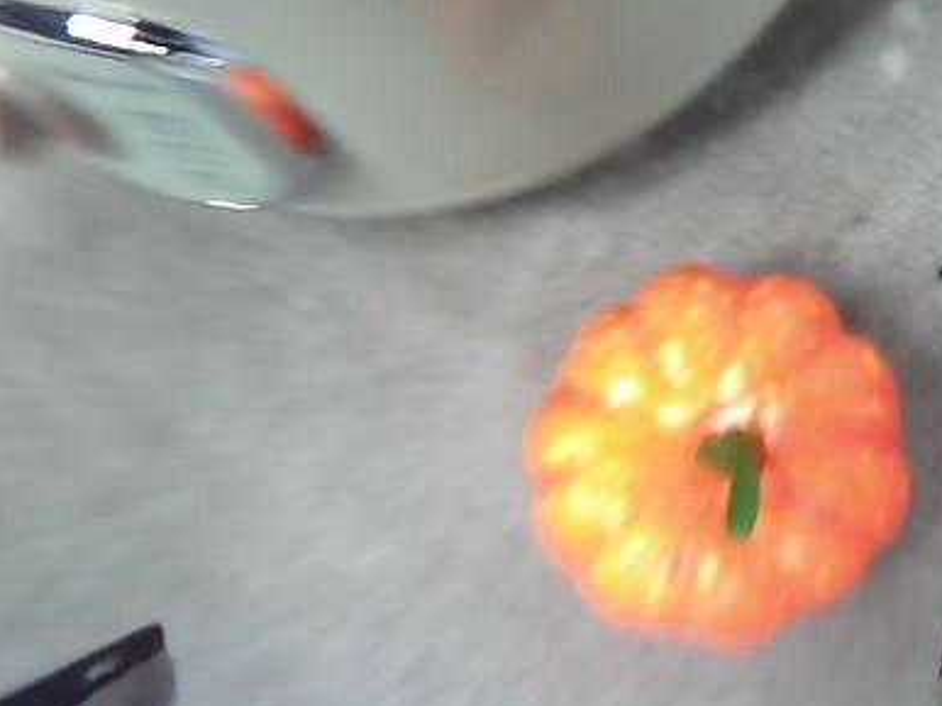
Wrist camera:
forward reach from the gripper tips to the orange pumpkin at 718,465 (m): 0.09
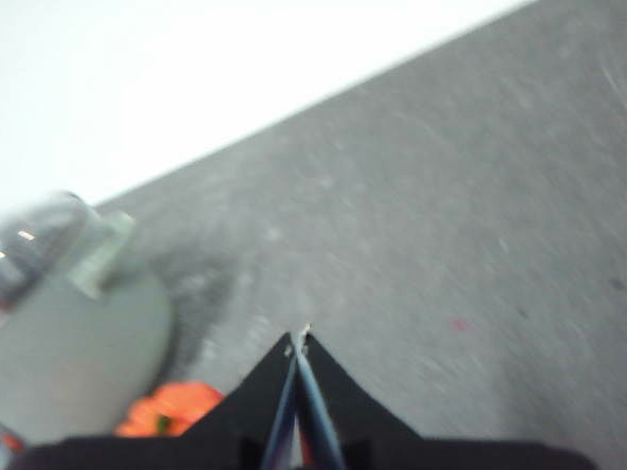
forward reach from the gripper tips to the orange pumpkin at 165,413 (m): 0.12
